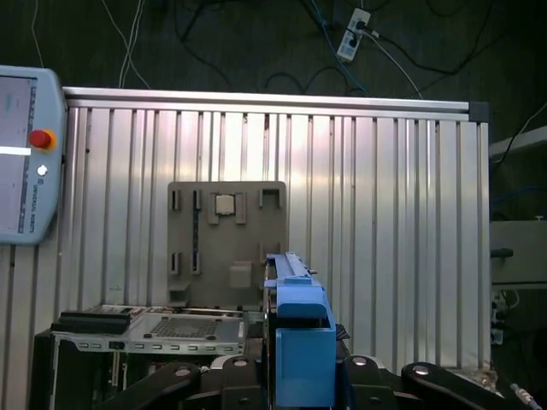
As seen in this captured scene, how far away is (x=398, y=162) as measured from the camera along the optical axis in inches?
24.67

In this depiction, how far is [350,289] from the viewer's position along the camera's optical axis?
0.611 metres

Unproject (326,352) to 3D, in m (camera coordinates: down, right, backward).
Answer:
(0.050, 0.019, -0.117)

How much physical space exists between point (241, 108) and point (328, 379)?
0.563 m

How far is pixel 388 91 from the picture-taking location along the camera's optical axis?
149.2 centimetres

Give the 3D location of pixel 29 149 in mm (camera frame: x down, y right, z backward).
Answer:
(-100, -406, -562)

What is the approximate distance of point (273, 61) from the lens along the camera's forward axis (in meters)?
1.479

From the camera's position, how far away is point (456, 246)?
622 millimetres

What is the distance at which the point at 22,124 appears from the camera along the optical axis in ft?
1.854

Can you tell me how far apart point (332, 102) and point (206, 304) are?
430mm

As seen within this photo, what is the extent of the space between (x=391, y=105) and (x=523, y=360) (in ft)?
4.824

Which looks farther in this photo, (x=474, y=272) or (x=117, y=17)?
(x=117, y=17)

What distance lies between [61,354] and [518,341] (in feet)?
5.676

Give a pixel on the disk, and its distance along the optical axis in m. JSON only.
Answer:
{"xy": [298, 337], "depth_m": 0.118}

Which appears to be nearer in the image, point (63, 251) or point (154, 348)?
point (154, 348)

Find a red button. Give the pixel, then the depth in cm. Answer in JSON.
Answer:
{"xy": [39, 138], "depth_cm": 54.1}

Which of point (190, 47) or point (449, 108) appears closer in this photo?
point (449, 108)

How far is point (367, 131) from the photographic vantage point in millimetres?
628

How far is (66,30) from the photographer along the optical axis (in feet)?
4.852
